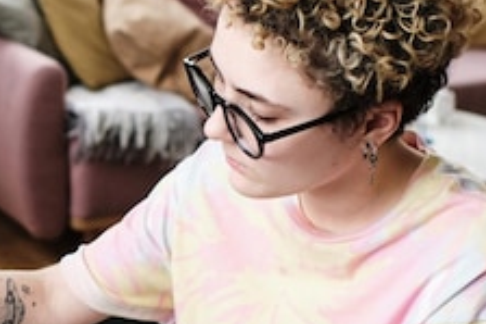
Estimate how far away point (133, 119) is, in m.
3.48
